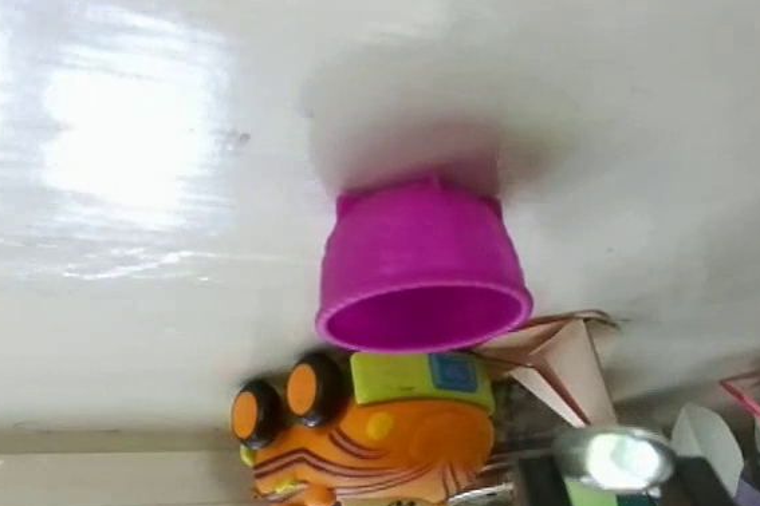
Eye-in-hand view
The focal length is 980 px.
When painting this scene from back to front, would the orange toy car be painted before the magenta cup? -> yes
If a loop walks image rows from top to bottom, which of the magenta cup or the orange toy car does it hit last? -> the orange toy car
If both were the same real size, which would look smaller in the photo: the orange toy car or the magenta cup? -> the orange toy car
